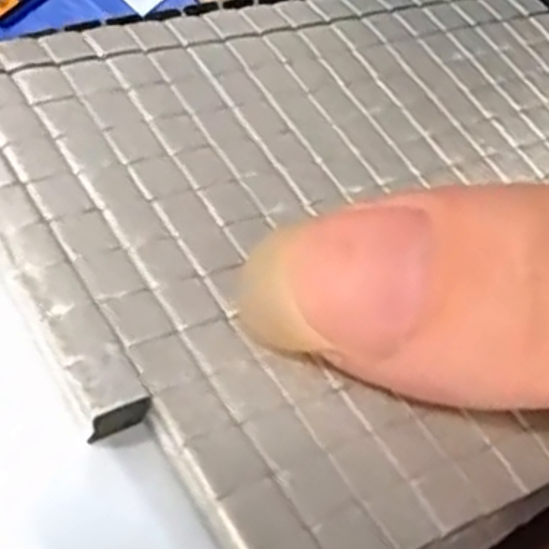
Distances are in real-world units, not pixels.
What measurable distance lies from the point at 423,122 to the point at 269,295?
4.7cm

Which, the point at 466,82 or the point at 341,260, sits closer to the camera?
the point at 341,260

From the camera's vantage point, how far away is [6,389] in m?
0.089

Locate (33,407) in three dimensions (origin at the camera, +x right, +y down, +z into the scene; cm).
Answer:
(-2.3, 1.3, 8.8)

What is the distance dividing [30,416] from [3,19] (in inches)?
4.36

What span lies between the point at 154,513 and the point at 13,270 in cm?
2.8

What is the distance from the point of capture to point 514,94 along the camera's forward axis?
140 mm

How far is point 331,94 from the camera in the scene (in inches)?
5.01

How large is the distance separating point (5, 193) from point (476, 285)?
0.163 feet

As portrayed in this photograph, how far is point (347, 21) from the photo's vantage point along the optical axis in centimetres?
13.9

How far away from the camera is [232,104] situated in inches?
4.72

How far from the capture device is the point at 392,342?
9.1 centimetres

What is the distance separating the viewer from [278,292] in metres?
0.095

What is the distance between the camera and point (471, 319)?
0.088 m

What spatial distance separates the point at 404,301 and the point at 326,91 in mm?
46

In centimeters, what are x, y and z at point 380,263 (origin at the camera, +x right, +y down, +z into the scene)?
(1.1, -0.1, 9.3)

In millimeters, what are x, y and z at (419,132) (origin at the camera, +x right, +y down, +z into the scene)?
(20, -19, 128)

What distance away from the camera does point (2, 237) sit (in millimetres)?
96

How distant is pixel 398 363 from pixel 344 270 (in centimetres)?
1.1
